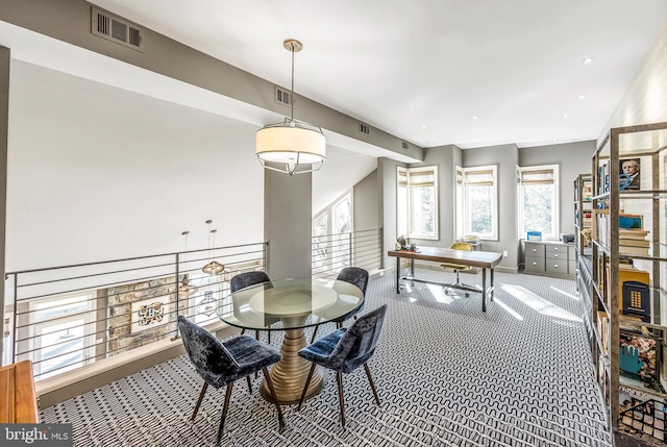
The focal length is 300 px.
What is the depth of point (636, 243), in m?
1.81
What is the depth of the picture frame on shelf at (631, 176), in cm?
182.3
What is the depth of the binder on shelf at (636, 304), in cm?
176.7
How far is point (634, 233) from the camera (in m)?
1.82
